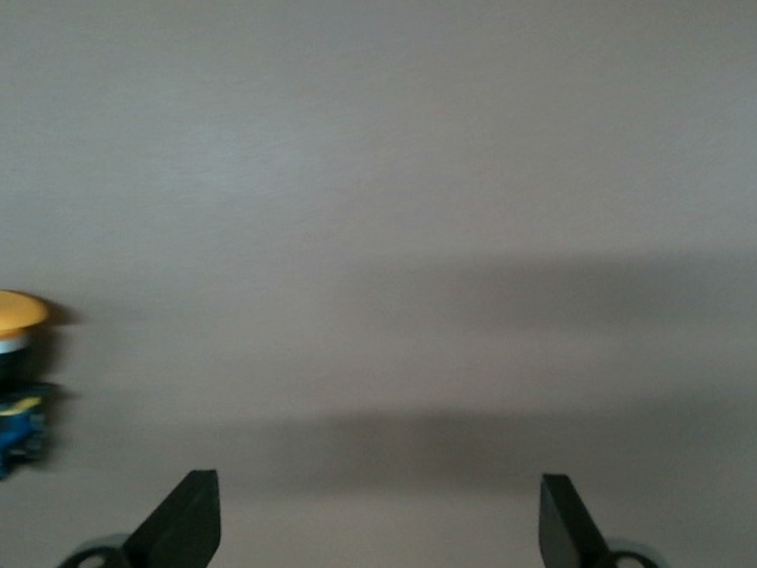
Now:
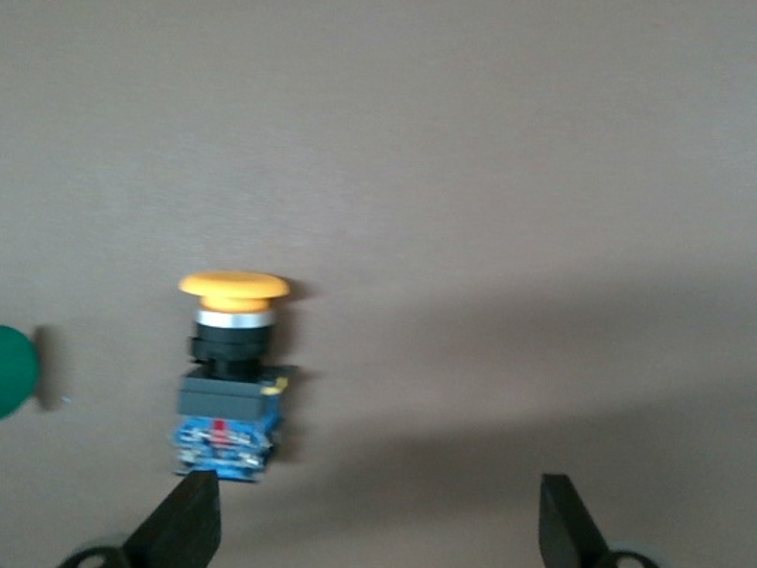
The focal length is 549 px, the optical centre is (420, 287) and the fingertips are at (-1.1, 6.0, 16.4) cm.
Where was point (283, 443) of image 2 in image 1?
[40, 452]
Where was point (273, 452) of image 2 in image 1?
[22, 462]
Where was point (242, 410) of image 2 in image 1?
out of view
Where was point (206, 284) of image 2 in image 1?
out of view
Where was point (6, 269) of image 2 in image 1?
out of view
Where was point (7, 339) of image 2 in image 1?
out of view
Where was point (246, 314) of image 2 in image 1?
out of view
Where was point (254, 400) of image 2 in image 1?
out of view
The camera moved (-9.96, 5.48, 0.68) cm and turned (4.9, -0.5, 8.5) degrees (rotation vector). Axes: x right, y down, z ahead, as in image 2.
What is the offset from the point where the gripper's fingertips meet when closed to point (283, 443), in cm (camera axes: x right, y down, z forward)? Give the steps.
Same point in image 1: (40, 452)
Lens distortion: small
Without the rotation = (40, 452) rotated by (-4.9, 0.5, -8.5) degrees = (67, 560)
Shift in x = 67 - 283 = -216 px
Pixels from centre = 67 - 420 = -353 px
Depth = (focal length * move right - pixels from centre * move ahead) / shift = (549 * (-9.96) - (-353) * 0.68) / (-216) = (-5468.04 - (-240.04)) / (-216) = -5228 / (-216) = 24.2 cm
Right of the camera = (x - centre x) * depth / focal length = (283 - 420) * 24.2 / 549 = -6.0 cm
Down from the camera = (y - centre y) * depth / focal length = (443 - 287) * 24.2 / 549 = 6.9 cm
From the fingertips = (right, down, depth) - fingertips = (-6.0, 6.9, 24.2) - (-1.1, 6.0, 16.4) = (-4.9, 0.9, 7.8) cm
Between the fingers? no
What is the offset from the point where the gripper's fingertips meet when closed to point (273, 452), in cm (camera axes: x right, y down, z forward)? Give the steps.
Same point in image 1: (22, 462)
Lens distortion: small
Without the rotation = (22, 462) rotated by (-4.9, 0.5, -8.5) degrees = (50, 573)
Shift in x = 50 - 273 = -223 px
Pixels from centre = 50 - 420 = -370 px
Depth = (focal length * move right - pixels from centre * move ahead) / shift = (549 * (-9.96) - (-370) * 0.68) / (-223) = (-5468.04 - (-251.6)) / (-223) = -5216.44 / (-223) = 23.4 cm
Right of the camera = (x - centre x) * depth / focal length = (273 - 420) * 23.4 / 549 = -6.3 cm
Down from the camera = (y - centre y) * depth / focal length = (452 - 287) * 23.4 / 549 = 7.0 cm
From the fingertips = (right, down, depth) - fingertips = (-6.3, 7.0, 23.4) - (-1.1, 6.0, 16.4) = (-5.2, 1.0, 7.0) cm
Between the fingers? no
